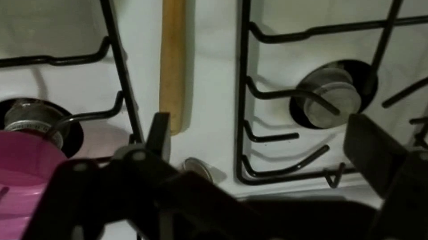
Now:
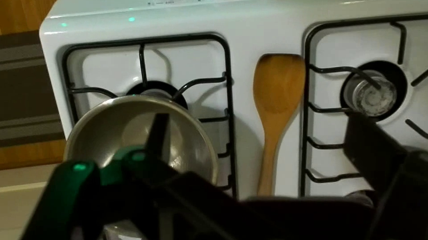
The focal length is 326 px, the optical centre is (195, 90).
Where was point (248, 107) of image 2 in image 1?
out of view
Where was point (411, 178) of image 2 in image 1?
on the gripper
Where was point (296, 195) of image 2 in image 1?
[230, 70]
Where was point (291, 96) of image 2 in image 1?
out of view
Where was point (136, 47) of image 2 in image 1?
out of view
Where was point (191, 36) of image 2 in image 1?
out of view
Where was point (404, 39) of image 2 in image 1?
out of view
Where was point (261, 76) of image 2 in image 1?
out of view
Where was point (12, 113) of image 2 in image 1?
out of view
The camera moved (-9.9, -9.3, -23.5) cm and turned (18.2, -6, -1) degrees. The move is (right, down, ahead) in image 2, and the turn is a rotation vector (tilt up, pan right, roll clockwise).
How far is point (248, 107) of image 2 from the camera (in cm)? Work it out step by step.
Match in image 1: out of view, so can't triangulate
Depth ≈ 47.0 cm
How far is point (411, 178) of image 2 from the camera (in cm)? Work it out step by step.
Match in image 1: it moves with the camera, so can't triangulate
Depth ≈ 9.7 cm
